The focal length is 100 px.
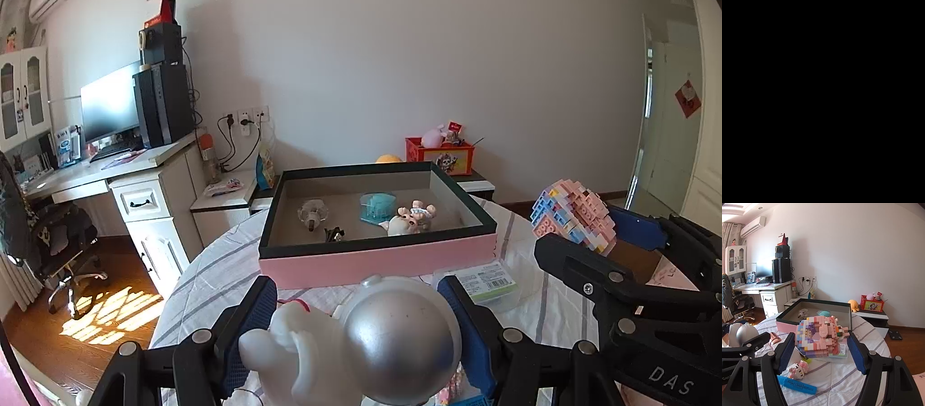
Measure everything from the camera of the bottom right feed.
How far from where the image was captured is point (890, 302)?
1351mm

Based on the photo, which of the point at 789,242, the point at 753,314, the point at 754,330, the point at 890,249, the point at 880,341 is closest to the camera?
the point at 754,330

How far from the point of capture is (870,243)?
1115 millimetres

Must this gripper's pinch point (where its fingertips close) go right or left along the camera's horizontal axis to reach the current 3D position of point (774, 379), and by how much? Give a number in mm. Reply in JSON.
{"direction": "left", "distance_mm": 29}

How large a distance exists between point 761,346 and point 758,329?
309 millimetres

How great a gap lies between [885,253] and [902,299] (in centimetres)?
82.7

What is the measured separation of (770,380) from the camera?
40mm

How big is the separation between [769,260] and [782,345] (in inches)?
69.23

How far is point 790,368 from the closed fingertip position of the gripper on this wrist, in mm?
126

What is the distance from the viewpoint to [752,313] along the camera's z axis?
68.88 inches

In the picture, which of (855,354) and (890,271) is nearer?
(855,354)

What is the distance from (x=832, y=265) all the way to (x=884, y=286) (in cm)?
88.5

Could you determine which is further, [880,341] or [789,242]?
[789,242]

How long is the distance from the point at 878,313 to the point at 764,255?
2286 millimetres

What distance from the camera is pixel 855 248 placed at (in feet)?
3.94

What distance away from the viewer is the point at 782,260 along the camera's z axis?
1.19 m

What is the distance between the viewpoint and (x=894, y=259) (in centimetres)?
109.8

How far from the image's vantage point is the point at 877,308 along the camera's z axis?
1.23 metres

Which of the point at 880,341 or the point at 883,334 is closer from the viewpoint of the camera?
the point at 880,341

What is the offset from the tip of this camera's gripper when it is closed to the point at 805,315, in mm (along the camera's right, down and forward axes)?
(-85, 10, 324)

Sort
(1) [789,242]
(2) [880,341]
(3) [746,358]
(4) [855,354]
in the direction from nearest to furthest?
1. (3) [746,358]
2. (4) [855,354]
3. (2) [880,341]
4. (1) [789,242]

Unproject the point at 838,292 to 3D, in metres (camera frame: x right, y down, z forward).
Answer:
(0.234, -0.191, 1.496)

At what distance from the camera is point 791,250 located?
4.563ft

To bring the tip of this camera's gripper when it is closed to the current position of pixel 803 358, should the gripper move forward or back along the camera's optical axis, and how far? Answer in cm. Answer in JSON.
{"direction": "forward", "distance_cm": 9.7}

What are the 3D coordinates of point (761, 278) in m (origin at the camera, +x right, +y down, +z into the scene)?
(-1.294, -0.554, 1.657)

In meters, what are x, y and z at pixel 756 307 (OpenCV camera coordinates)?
(-1.735, 0.059, 2.072)

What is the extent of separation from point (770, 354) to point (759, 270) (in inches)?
76.74
